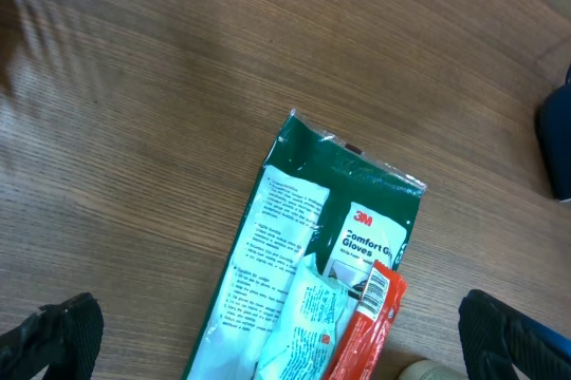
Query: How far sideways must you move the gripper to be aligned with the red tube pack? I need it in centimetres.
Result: right: 5.2
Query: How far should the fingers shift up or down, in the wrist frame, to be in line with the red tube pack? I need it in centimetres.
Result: down: 10.8
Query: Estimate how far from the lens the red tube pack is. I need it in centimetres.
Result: 21.7
